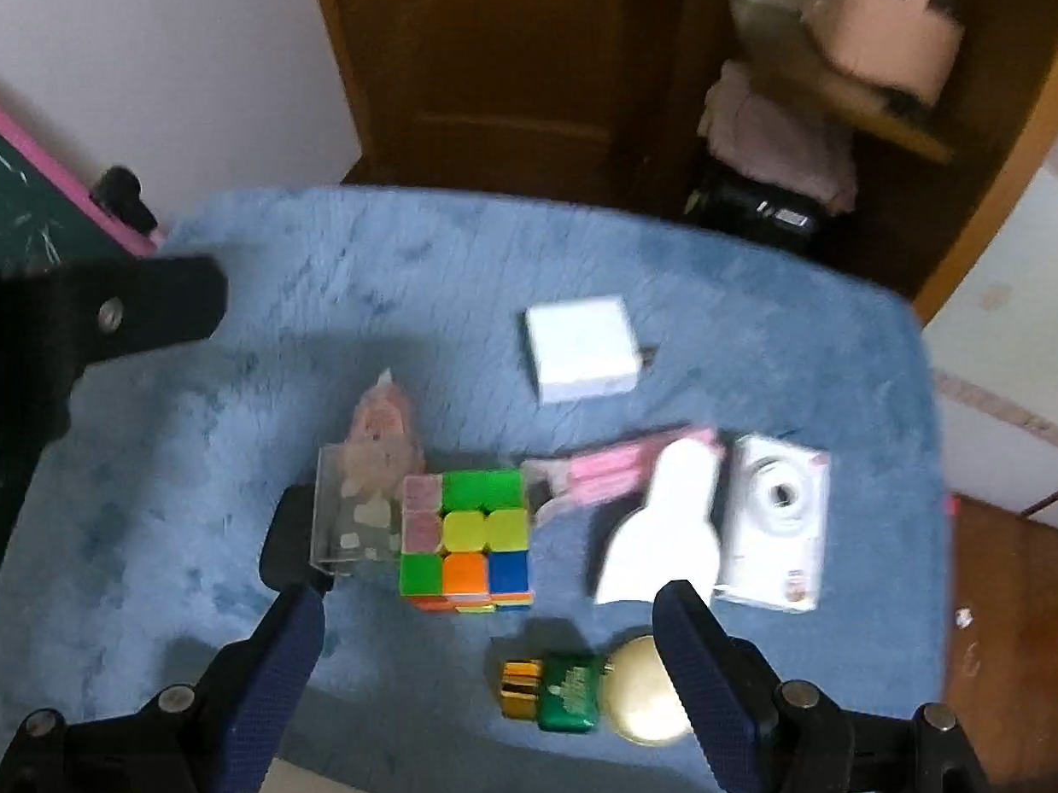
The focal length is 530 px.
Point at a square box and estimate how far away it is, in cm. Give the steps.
Location: (581, 350)
Edges: (532, 356), (636, 340)
Size in pixels = sqrt((636 - 532)**2 + (356 - 340)**2) = 105 px
Physical size ~ 5.8 cm
Depth = focal length * physical size / size in pixels = 530 * 5.8 / 105 = 29.3 cm
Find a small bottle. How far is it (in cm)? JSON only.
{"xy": [568, 690], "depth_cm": 20.1}
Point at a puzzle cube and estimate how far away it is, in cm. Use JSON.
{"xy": [466, 542], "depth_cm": 21.4}
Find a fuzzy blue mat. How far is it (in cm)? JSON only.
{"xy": [158, 528], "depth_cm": 28.4}
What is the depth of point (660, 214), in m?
1.23
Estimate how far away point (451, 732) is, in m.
0.23
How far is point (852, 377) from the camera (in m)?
0.29
